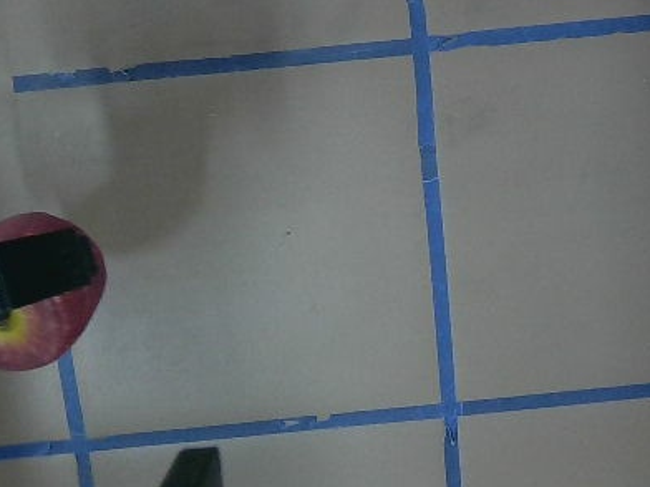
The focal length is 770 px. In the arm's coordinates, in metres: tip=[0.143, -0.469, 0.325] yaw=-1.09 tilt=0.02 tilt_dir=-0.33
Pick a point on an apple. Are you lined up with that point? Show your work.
Apple: pixel (38, 332)
Where the gripper would land: (406, 226)
Error right in the image ≈ -0.180 m
Error up in the image ≈ -0.028 m
Image right, in the arm's axes = (cos(yaw), sin(yaw)) = (cos(-1.09), sin(-1.09)) = (0.462, -0.887)
Image up, in the arm's axes = (-sin(yaw), cos(yaw)) = (0.887, 0.462)
Move = error right * image right + error up * image up = -0.180 * (0.462, -0.887) + (-0.028) * (0.887, 0.462) = (-0.108, 0.147) m
New position = tip + move = (0.143, -0.469) + (-0.108, 0.147) = (0.035, -0.322) m
Length of the move = sqrt((-0.108)^2 + 0.147^2) = 0.182 m
Lined up (within 0.02 m)? 0.182 >= 0.02, so no
